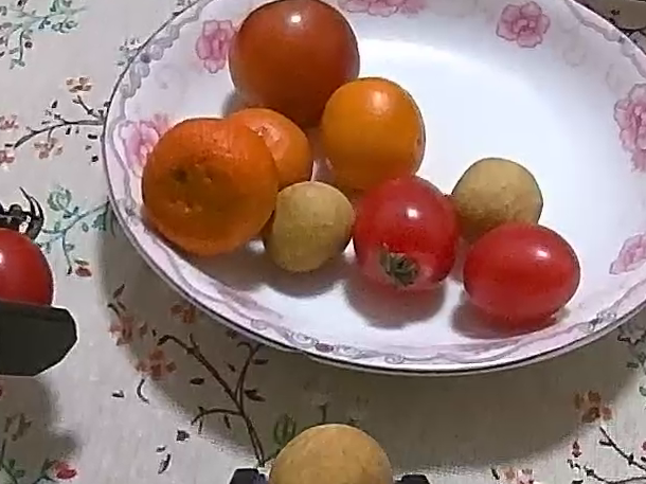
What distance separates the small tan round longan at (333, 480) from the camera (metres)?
0.140 metres.
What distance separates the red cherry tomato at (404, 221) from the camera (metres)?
0.201 metres.
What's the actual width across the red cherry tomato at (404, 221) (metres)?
0.026 metres.
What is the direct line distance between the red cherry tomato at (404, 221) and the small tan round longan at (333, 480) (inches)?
3.3 inches.
